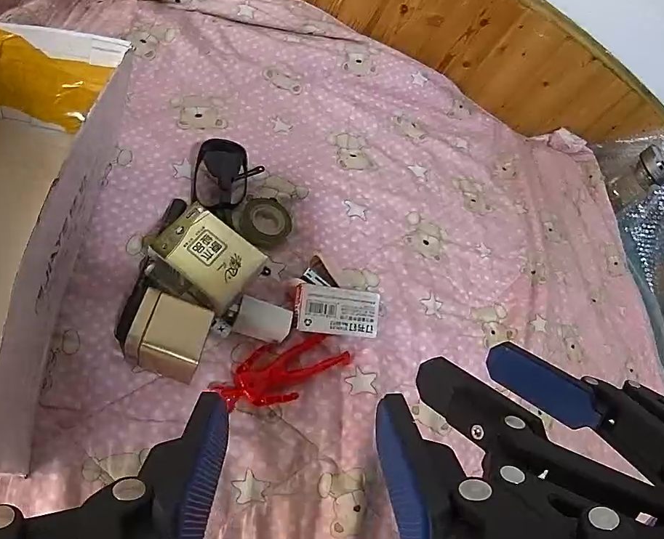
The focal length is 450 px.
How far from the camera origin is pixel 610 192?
69.1 cm

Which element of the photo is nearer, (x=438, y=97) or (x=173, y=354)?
(x=173, y=354)

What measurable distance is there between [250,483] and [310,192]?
0.28 metres

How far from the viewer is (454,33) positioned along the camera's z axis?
564mm

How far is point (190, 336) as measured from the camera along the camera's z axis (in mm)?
285

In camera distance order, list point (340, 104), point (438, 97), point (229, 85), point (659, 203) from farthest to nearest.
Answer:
point (659, 203) → point (438, 97) → point (340, 104) → point (229, 85)

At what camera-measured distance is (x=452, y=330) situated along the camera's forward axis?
0.44 meters

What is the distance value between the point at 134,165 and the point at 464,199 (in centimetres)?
39.3

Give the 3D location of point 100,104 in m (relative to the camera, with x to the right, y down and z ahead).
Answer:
(-0.151, -0.111, 0.254)

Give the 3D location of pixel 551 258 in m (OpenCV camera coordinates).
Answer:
(0.310, -0.017, 0.577)

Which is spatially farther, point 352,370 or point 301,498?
point 352,370

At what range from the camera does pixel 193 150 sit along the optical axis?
1.351 feet

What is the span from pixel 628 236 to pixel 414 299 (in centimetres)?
56.1

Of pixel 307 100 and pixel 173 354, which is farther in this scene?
pixel 307 100

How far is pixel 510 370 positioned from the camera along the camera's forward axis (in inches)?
7.07

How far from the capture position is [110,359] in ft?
0.96

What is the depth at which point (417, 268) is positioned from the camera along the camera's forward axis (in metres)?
0.46

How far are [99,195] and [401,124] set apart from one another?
38.2 centimetres

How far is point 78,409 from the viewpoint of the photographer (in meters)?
0.27

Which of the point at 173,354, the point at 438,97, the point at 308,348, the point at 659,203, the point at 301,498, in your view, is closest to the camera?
the point at 173,354

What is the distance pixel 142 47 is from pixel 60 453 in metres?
0.42

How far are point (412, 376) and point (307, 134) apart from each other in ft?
0.93

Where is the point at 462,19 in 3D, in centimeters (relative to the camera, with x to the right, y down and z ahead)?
(19.0, -35.4, 54.3)
